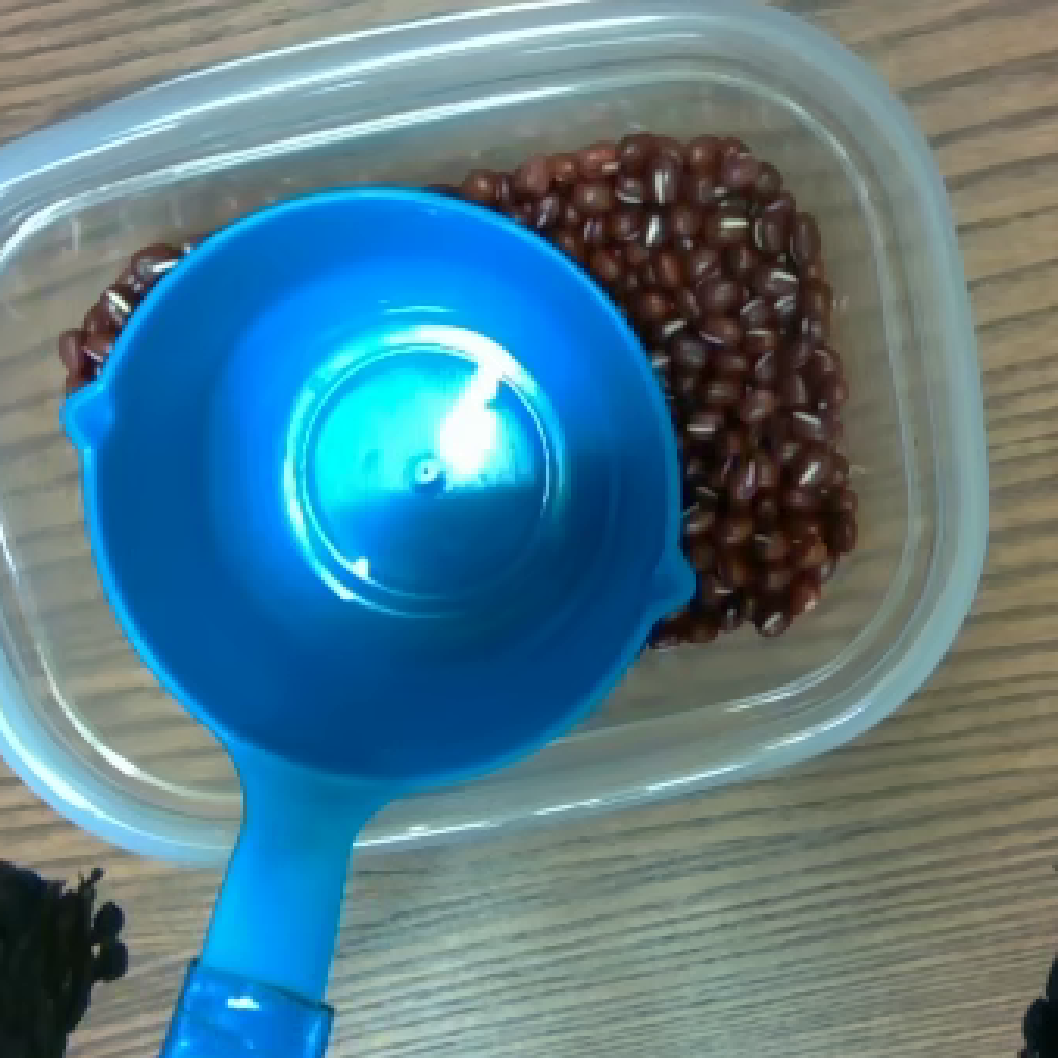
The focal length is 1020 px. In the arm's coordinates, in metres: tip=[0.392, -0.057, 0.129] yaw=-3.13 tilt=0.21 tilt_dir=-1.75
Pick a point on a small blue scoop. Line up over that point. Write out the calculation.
Small blue scoop: at (372, 432)
Spot straight below the gripper: (567, 707)
Offset right in the picture ≈ -0.035 m
Offset up in the picture ≈ 0.036 m
Picture right, in the arm's axes = (cos(yaw), sin(yaw)) = (cos(-3.13), sin(-3.13)) = (-1.000, -0.012)
Picture up, in the arm's axes = (-sin(yaw), cos(yaw)) = (0.012, -1.000)
Move = offset right · picture right + offset up · picture up = -0.035 · (-1.000, -0.012) + 0.036 · (0.012, -1.000) = (0.035, -0.036) m
Goal = tip + move = (0.392, -0.057) + (0.035, -0.036) = (0.427, -0.093) m
Distance to move = √(0.035² + (-0.036)²) = 0.050 m
Lined up already (within 0.02 m)? 0.050 ≥ 0.02, so no
